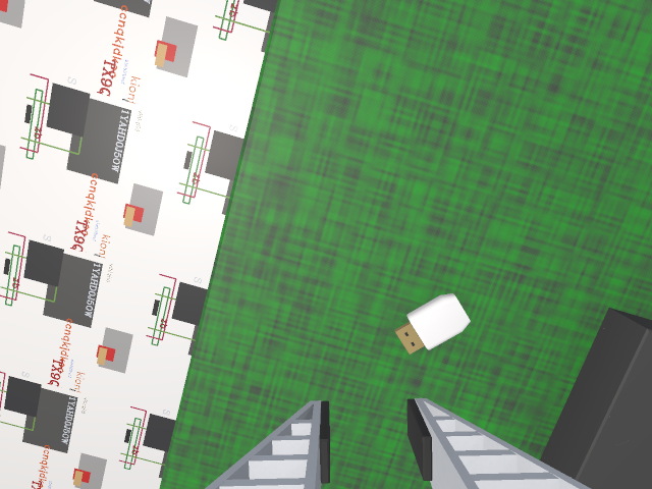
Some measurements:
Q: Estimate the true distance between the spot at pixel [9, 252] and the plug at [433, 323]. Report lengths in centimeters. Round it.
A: It's about 109 centimeters.
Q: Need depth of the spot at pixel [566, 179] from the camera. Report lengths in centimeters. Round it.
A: 20 centimeters from the camera.
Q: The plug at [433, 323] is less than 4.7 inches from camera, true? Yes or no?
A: No
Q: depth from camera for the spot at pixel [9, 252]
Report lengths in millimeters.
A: It's roughly 986 millimeters from the lens.
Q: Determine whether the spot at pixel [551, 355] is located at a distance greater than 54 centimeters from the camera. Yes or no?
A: No
